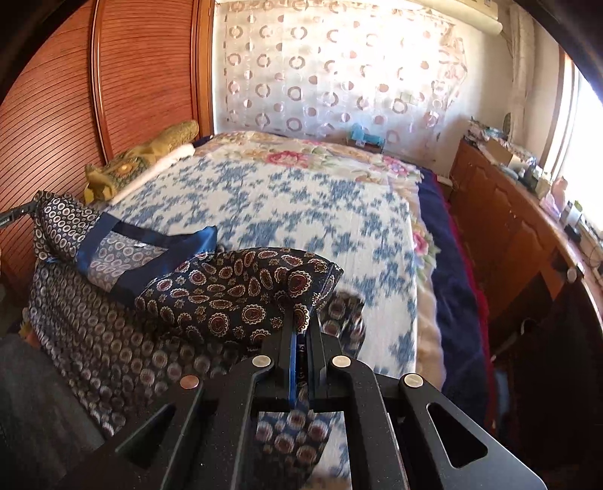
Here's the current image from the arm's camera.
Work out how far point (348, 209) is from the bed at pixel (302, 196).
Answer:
They're about 8.2 centimeters apart.
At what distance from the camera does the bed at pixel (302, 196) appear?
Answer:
39.7 centimeters or so.
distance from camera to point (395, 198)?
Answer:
That's 42.9 centimeters.
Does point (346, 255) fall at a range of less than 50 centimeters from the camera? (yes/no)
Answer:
Yes.
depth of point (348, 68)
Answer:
About 152.4 centimeters.
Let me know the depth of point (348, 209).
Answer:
The camera is 38.0 centimeters from point (348, 209).
